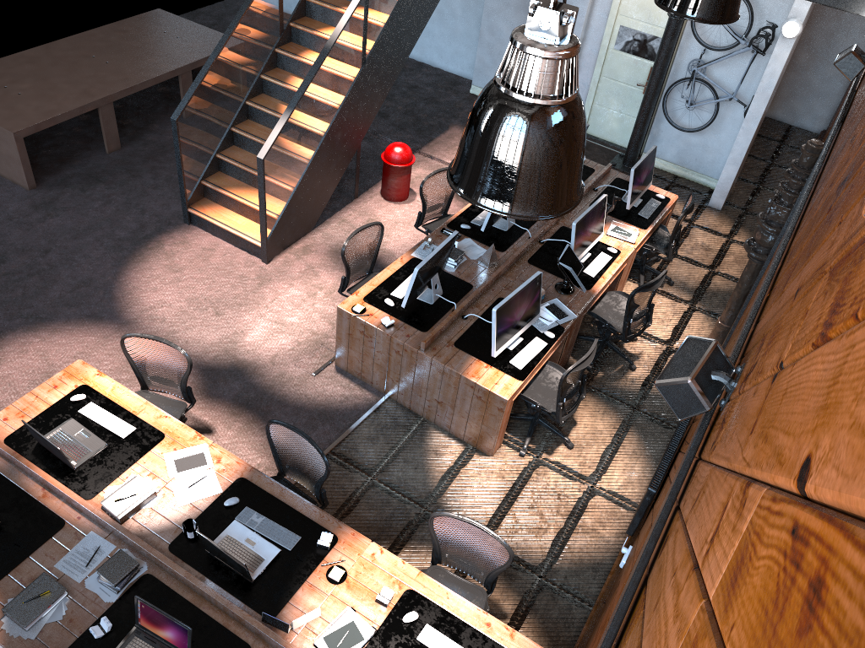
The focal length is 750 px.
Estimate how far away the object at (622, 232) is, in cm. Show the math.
Edge pixels: (608, 227), (638, 237)
Physical span ≈ 33.1 cm
Span in the image = √((638 - 608)² + (237 - 227)²) = 32 px
Depth = focal length · physical span / span in the image = 750 · 33.1 / 32 = 775.8 cm
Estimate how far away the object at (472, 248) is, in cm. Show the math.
Edge pixels: (458, 240), (480, 256)
Physical span ≈ 26.8 cm
Span in the image = √((480 - 458)² + (256 - 240)²) = 27 px
Depth = focal length · physical span / span in the image = 750 · 26.8 / 27 = 744.4 cm
